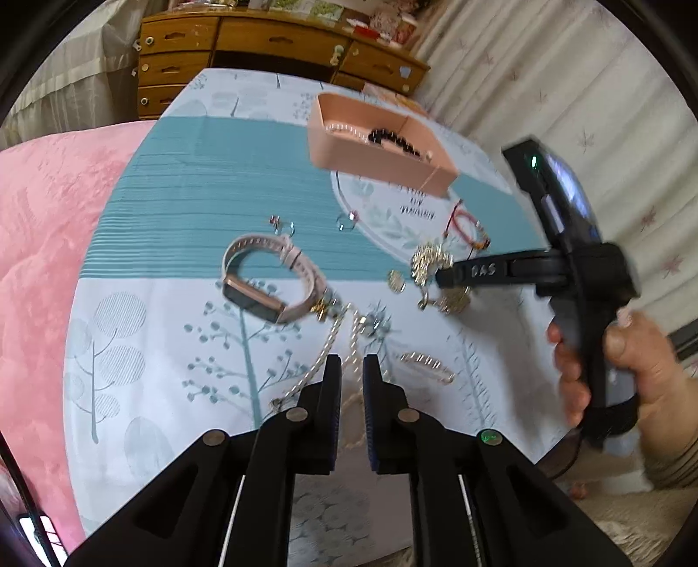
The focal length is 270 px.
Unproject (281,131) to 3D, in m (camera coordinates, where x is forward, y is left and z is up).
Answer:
(0.276, 0.080, 0.200)

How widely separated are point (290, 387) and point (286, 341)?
0.104 ft

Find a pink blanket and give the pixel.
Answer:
(39, 262)

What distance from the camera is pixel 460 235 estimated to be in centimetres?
31.3

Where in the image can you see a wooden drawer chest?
(262, 48)

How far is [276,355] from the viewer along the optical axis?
169 mm

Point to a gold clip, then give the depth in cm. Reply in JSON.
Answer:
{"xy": [430, 364], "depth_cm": 21.1}

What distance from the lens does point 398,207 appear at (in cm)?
28.6

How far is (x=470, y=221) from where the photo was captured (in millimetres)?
342

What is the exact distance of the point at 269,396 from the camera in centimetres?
15.6

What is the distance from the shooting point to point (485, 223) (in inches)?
14.25

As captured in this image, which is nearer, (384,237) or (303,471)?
(303,471)

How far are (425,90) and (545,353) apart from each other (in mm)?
1123

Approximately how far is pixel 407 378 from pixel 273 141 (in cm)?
28.0

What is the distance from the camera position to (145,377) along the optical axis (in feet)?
0.418

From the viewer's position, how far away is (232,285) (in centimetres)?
15.4

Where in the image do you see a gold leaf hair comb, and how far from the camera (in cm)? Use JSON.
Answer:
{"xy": [430, 260], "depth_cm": 26.7}

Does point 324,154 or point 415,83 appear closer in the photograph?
point 324,154

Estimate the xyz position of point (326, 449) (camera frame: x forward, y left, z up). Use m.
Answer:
(0.070, 0.006, -0.045)

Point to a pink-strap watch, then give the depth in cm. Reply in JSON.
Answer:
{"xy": [271, 279], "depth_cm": 19.1}

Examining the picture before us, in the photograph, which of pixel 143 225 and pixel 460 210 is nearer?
pixel 143 225

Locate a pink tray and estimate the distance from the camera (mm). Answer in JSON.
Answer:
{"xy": [349, 155], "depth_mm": 254}

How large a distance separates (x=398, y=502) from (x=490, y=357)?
0.555 feet
